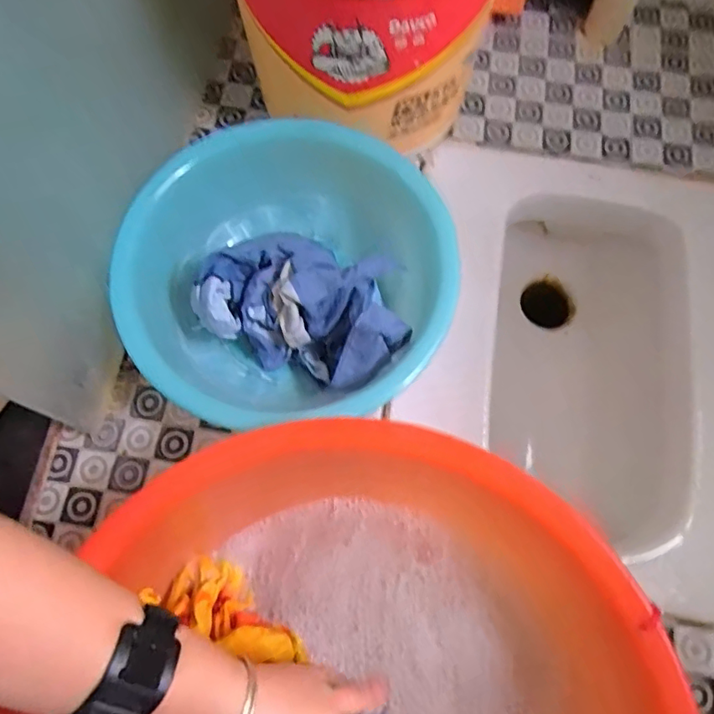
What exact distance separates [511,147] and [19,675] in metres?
0.688

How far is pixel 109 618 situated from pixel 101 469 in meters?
0.270

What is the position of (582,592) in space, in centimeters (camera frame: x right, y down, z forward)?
(19.0, 19.9, 47.2)

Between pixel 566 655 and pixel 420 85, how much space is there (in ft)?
1.787

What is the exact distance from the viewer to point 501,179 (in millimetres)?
669

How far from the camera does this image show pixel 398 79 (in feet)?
1.771

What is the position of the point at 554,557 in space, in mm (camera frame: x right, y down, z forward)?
(170, 173, 482)

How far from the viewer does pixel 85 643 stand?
306mm

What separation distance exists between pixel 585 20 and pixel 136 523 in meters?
0.811

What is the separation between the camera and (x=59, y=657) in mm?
301

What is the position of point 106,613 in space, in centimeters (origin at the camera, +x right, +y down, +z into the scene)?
(-13.8, 14.1, 30.7)

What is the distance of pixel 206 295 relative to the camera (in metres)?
0.508

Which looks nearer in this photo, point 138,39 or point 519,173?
point 138,39

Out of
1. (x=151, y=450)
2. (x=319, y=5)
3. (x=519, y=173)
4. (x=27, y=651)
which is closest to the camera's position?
(x=27, y=651)

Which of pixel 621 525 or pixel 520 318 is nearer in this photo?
pixel 621 525

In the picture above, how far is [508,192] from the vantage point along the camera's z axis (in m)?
0.661

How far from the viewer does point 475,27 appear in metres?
0.547

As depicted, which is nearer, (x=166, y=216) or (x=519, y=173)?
(x=166, y=216)

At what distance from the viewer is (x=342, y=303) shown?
51.2 centimetres

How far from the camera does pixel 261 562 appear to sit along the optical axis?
19.70 inches

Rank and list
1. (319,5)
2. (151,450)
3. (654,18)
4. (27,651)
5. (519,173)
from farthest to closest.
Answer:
(654,18) → (519,173) → (151,450) → (319,5) → (27,651)

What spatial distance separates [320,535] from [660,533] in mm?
344

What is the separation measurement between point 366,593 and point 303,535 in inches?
2.94
